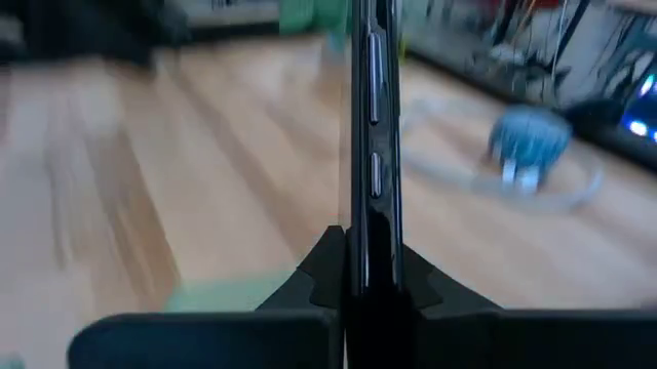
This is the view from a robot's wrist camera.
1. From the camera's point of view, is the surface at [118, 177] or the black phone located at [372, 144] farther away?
Between the surface at [118, 177] and the black phone located at [372, 144], the one that lies farther from the camera is the surface at [118, 177].
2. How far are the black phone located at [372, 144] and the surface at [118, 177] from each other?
The surface at [118, 177] lies at a distance from the black phone located at [372, 144] of about 27.2 cm.
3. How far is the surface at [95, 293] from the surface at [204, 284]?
The actual distance between the surface at [95, 293] and the surface at [204, 284] is close to 6.1 cm.
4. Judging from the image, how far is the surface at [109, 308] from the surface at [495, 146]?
The real-world distance between the surface at [109, 308] and the surface at [495, 146] is approximately 34.0 cm.
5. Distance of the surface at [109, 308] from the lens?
The distance between the camera and the surface at [109, 308] comes out to 18.2 cm.
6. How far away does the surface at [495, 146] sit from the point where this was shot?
In camera coordinates, the surface at [495, 146] has a depth of 32.7 cm.
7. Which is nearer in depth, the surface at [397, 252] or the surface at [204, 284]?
Between the surface at [397, 252] and the surface at [204, 284], the one more in the foreground is the surface at [397, 252].
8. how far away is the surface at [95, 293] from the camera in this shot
Along the camera's viewing axis, the surface at [95, 293] is 18.9 cm out.
